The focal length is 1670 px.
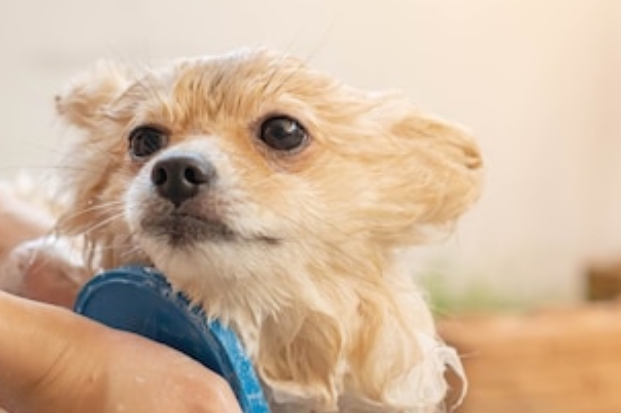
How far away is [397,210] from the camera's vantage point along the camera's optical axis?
78 cm

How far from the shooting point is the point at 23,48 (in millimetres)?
1973

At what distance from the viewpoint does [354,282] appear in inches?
30.0

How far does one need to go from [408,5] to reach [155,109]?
4.71 feet

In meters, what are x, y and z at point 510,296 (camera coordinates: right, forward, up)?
(0.28, 2.31, -0.12)

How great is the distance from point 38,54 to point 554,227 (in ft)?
2.58

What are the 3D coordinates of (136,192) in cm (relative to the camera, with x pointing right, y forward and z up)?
(-8, 73, 1)

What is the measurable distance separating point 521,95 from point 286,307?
160 cm

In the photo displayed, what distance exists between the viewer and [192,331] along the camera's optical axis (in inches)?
28.8

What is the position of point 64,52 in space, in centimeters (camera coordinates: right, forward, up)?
(-29, 200, 18)

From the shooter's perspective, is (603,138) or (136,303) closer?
(136,303)

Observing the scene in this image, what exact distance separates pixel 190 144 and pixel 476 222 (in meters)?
1.57

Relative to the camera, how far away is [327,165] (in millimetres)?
766

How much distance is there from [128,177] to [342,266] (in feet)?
0.37

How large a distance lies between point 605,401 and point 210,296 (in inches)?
48.5

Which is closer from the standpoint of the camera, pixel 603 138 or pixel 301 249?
pixel 301 249

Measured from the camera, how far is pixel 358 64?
214 centimetres

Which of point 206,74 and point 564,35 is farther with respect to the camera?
point 564,35

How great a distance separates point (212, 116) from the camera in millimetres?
773

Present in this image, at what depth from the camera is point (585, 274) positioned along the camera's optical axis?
2.39 metres

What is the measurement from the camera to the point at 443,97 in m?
2.23
